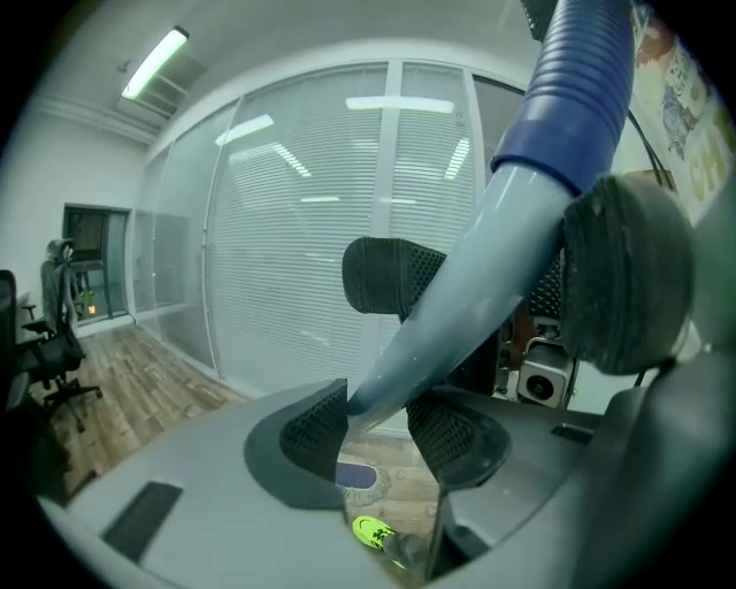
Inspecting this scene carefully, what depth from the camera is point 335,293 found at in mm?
867

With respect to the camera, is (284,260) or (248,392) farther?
(248,392)

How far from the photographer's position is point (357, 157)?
75.1 cm

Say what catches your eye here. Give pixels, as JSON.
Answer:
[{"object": "blue ribbed grip", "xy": [572, 82]}, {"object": "pole", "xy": [428, 335]}]

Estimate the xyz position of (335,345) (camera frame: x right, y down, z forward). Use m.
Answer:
(-0.202, 0.283, 0.908)

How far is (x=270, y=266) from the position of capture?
905 millimetres

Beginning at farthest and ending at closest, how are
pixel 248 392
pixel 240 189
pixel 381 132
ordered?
pixel 248 392
pixel 240 189
pixel 381 132

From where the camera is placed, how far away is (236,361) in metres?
1.070

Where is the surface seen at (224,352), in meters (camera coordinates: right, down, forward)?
(-1.154, 0.462, 1.078)

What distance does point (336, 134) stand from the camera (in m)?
0.745

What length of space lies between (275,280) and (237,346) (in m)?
0.641

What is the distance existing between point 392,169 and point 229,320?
1390mm

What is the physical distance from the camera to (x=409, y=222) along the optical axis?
2.526 feet

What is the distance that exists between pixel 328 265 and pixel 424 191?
59.4 cm

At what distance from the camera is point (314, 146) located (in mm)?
773

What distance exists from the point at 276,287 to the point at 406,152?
0.998 metres

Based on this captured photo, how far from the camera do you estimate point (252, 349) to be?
1.017 meters

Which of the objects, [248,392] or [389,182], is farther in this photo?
[248,392]
